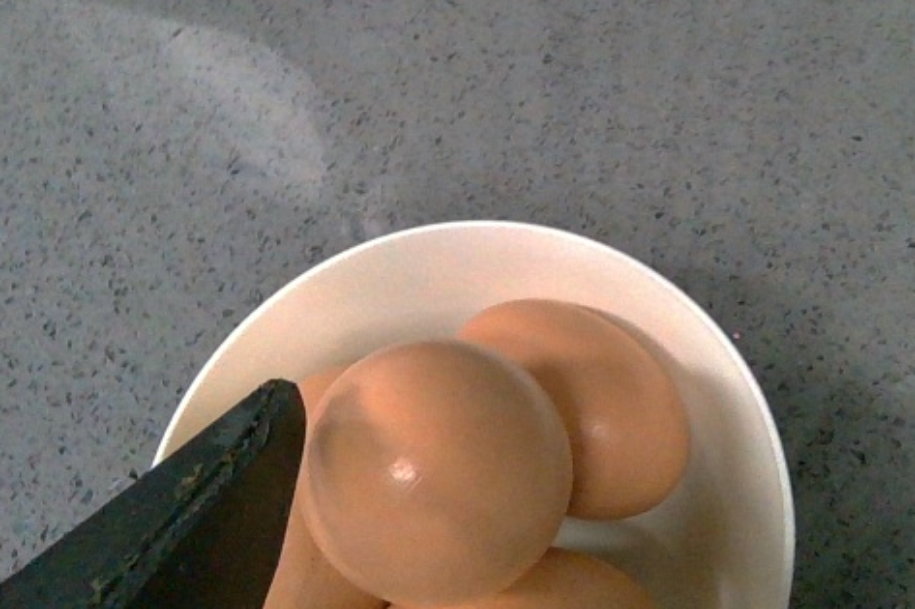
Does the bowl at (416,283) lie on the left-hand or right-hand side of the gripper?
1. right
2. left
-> 2
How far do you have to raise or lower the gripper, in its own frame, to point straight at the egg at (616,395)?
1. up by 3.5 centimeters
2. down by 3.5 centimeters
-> 2
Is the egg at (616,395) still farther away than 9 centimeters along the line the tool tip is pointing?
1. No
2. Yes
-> 1
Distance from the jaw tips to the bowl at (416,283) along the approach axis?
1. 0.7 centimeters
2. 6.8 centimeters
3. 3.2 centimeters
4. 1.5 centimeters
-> 2
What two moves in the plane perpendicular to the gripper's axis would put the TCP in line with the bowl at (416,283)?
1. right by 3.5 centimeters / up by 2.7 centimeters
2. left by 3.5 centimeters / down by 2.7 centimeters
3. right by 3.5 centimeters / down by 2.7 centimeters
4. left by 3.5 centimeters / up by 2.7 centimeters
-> 2
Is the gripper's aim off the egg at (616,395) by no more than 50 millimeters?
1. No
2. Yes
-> 2
